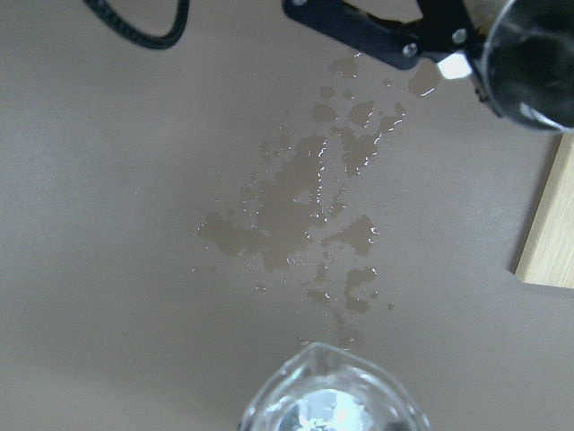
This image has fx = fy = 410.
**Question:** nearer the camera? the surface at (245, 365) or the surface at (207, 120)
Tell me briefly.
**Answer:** It's the surface at (207, 120).

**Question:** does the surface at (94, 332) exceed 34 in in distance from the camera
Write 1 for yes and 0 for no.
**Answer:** 0

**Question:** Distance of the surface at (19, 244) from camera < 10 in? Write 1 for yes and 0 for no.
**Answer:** 0

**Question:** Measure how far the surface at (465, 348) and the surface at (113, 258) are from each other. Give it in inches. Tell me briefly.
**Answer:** That's roughly 15.5 in.

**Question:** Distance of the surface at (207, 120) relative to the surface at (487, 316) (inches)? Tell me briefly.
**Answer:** Straight line: 14.1 in.

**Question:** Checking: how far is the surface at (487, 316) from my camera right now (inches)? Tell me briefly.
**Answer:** The surface at (487, 316) sits about 17.7 in away.

